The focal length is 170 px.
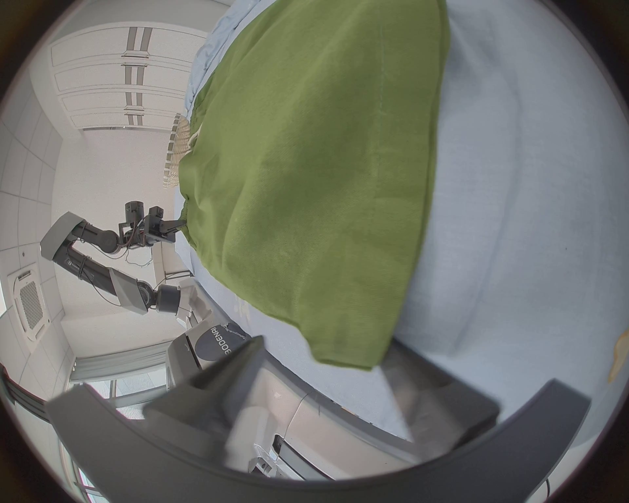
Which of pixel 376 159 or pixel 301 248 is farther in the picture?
pixel 301 248

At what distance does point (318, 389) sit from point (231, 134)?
10.31 inches

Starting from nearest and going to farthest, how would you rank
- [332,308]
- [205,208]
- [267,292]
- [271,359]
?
[332,308], [267,292], [271,359], [205,208]

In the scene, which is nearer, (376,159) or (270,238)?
(376,159)

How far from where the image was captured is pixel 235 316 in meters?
0.231

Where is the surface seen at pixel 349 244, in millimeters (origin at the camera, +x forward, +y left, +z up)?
(86, -18, 4)

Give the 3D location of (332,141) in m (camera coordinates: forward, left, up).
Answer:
(0.069, -0.008, 0.050)

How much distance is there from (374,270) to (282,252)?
0.197ft

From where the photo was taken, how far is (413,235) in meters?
0.063

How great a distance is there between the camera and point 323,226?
9.0cm

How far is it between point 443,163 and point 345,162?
0.139ft

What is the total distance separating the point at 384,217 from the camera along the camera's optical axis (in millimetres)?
73

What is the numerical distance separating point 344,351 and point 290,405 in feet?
0.345

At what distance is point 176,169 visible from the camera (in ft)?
1.355

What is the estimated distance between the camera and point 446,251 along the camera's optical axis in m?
0.057

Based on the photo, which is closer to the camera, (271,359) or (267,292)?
(267,292)

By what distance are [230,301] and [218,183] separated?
0.544 ft

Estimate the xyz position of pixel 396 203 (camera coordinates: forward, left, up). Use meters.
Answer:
(0.067, -0.035, 0.021)

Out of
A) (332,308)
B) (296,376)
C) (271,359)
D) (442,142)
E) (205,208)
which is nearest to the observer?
(442,142)

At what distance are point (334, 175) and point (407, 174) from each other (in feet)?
0.108

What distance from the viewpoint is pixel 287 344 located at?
142 mm

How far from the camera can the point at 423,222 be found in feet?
0.200

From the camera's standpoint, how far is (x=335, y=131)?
66 millimetres
